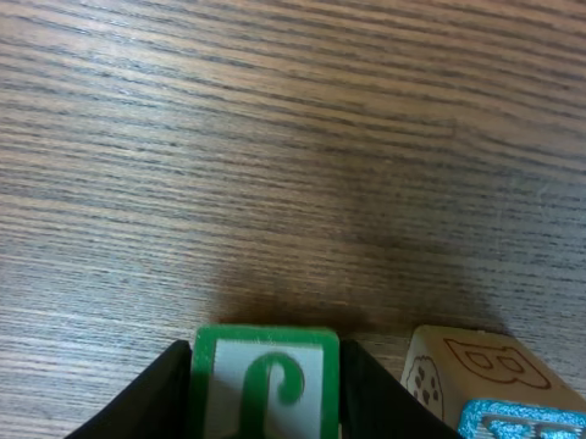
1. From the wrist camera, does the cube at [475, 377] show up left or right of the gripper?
right
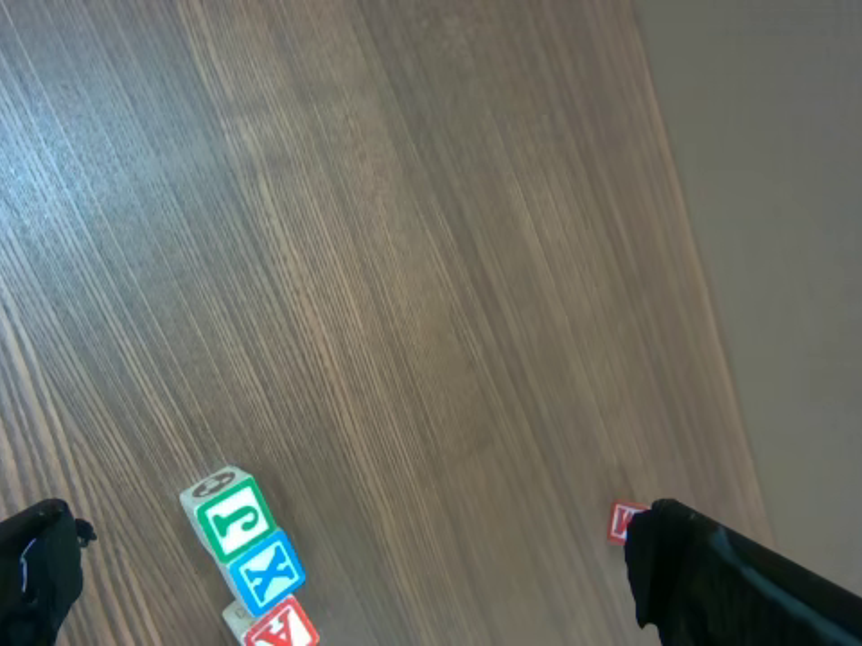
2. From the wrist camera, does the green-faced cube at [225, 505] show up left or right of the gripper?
left
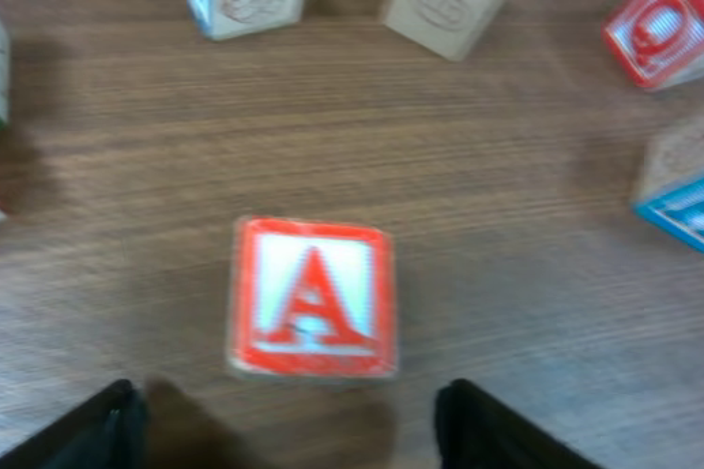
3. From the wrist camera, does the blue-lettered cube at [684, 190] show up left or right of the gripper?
right
